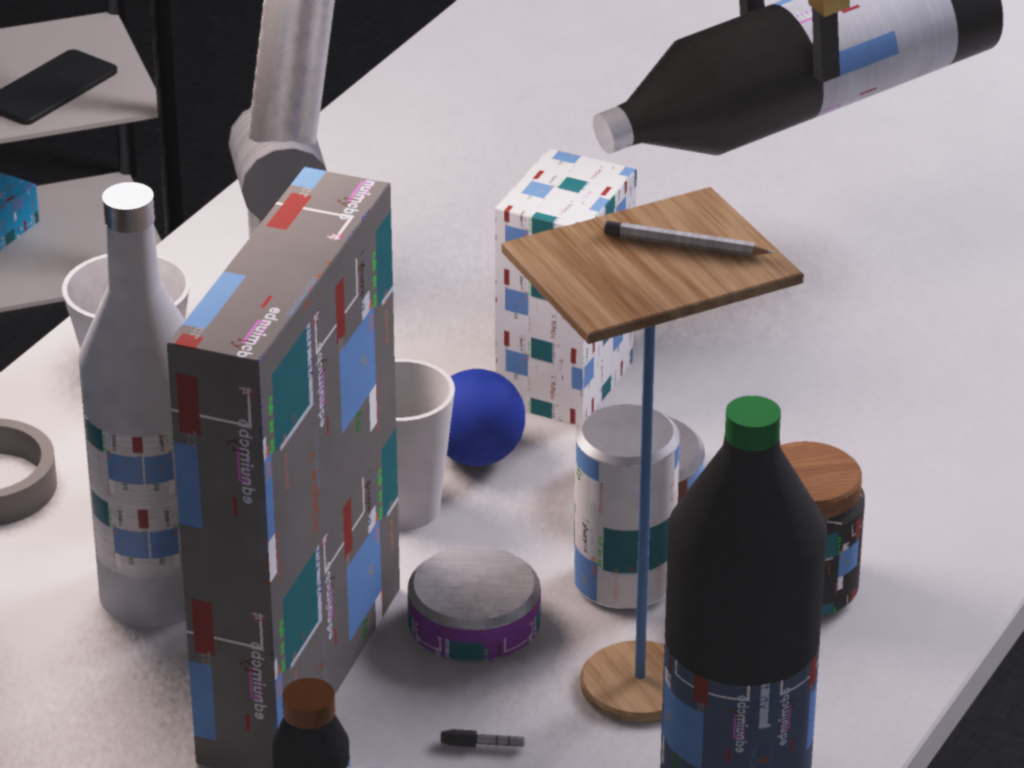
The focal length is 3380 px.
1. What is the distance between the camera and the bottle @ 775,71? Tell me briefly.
Depth: 7.8 ft.
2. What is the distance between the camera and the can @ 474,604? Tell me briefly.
Close to 7.0 ft.
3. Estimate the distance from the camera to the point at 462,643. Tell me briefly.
Around 7.0 ft.
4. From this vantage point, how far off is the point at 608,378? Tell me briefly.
About 7.8 ft from the camera.
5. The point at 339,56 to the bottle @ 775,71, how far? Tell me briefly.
~6.3 ft
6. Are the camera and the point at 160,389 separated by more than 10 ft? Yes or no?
No
